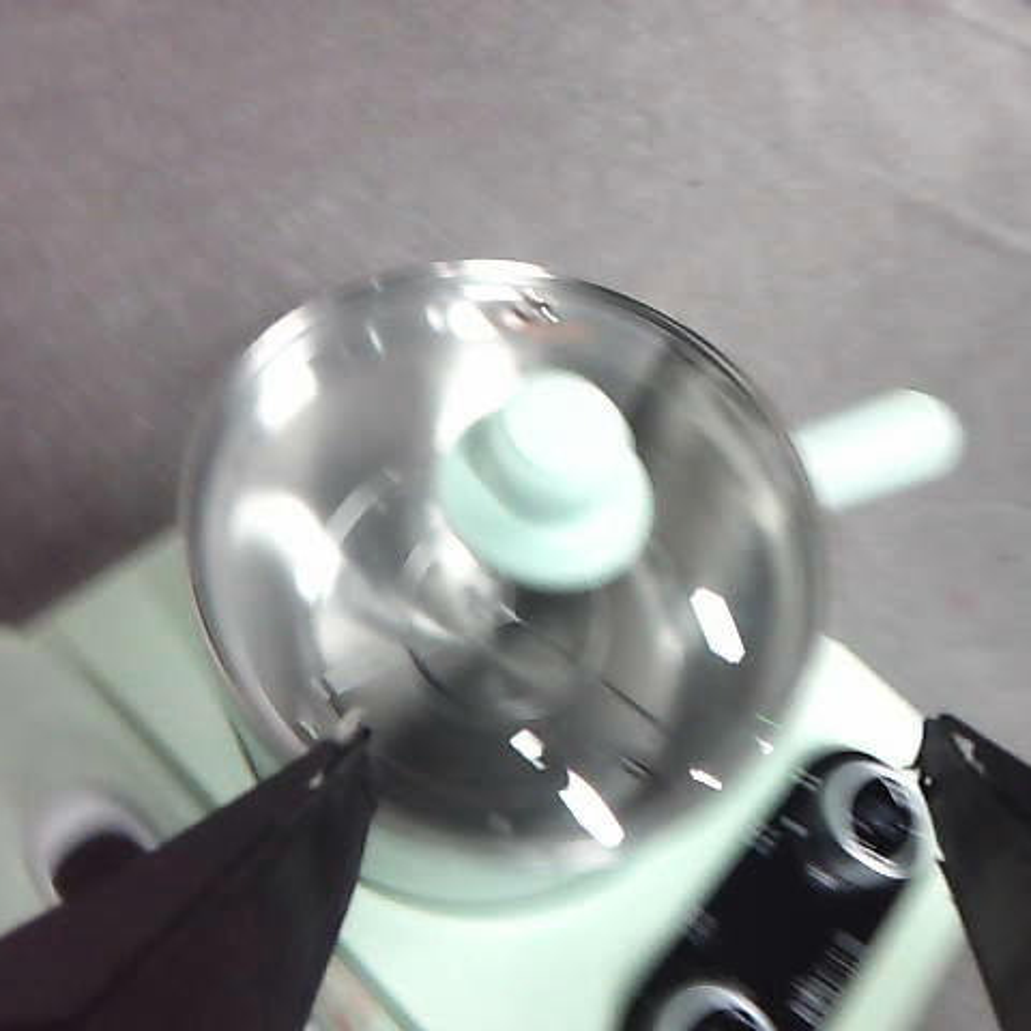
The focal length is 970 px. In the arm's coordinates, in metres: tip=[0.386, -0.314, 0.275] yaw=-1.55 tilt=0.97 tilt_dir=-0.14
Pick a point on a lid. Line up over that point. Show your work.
Lid: at (499, 520)
Where the gripper would land: (515, 984)
Offset right in the picture ≈ -0.020 m
Offset up in the picture ≈ 0.075 m
Picture right, in the arm's axes = (cos(yaw), sin(yaw)) = (cos(-1.55), sin(-1.55)) = (0.021, -1.000)
Picture up, in the arm's axes = (-sin(yaw), cos(yaw)) = (1.000, 0.021)
Move = offset right · picture right + offset up · picture up = -0.020 · (0.021, -1.000) + 0.075 · (1.000, 0.021) = (0.075, 0.022) m
Target = tip + move = (0.386, -0.314) + (0.075, 0.022) = (0.461, -0.292) m
Distance to move = √(0.075² + 0.022²) = 0.078 m
Already lined up (within 0.02 m)? 0.078 ≥ 0.02, so no
